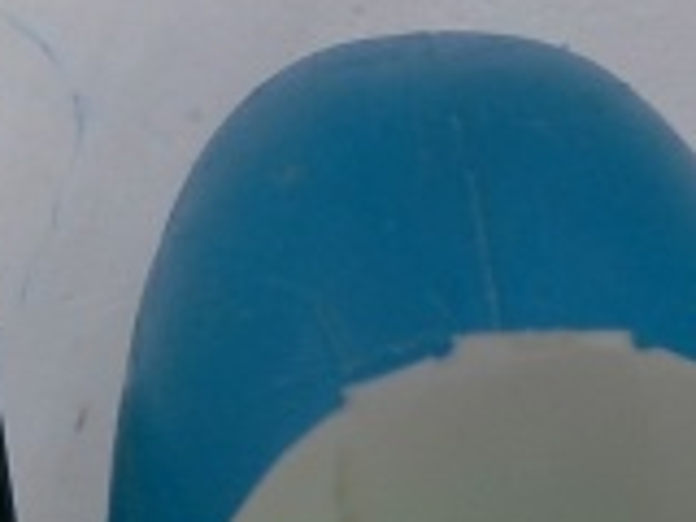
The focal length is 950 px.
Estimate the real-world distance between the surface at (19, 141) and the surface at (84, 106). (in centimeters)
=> 1.8
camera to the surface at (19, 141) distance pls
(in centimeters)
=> 23.9
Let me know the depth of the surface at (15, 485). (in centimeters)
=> 22.0
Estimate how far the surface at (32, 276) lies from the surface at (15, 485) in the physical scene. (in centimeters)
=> 5.0
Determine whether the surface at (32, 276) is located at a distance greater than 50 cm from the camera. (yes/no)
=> no
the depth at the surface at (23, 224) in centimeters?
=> 23.4
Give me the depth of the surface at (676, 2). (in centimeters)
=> 24.5
